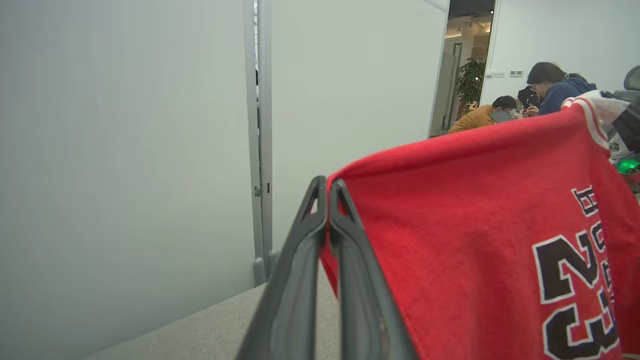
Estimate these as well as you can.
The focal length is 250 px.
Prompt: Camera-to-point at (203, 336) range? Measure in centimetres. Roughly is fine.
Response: 38

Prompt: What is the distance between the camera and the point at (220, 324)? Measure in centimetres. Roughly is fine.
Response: 40

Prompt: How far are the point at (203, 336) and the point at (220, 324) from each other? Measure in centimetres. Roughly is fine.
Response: 3

